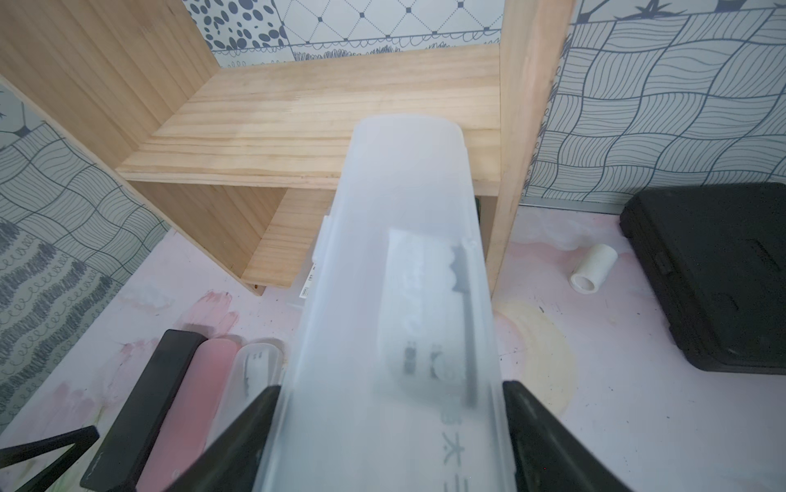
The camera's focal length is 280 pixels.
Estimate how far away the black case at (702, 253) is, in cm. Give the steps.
Real span ≈ 24.3 cm
Opposite edges: (702, 186), (702, 369)
Span in pixels = 369 − 186 = 183 px
Depth = focal length × real span / span in pixels = 280 × 24.3 / 183 = 37.2 cm
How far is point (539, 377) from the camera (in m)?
0.363
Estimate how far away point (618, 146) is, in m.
0.430
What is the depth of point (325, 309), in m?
0.121
